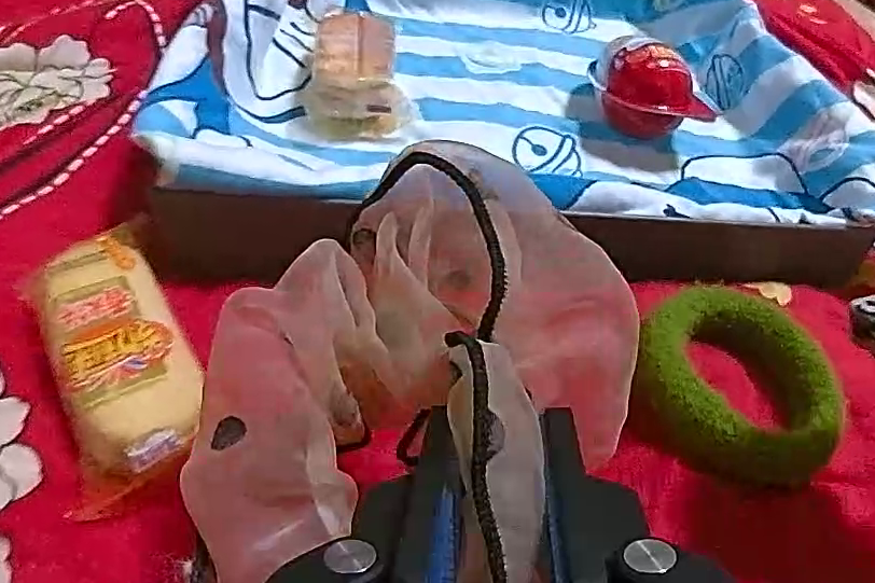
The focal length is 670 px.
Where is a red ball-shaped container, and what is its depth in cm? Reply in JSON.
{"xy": [648, 88], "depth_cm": 30.5}
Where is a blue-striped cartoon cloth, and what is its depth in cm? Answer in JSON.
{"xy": [518, 35], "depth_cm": 38.7}
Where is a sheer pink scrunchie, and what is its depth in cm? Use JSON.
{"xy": [411, 347], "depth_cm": 11.0}
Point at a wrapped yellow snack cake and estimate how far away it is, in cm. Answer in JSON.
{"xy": [114, 358], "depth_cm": 15.7}
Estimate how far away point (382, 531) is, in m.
0.085
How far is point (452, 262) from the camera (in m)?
0.119
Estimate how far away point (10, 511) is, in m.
0.131
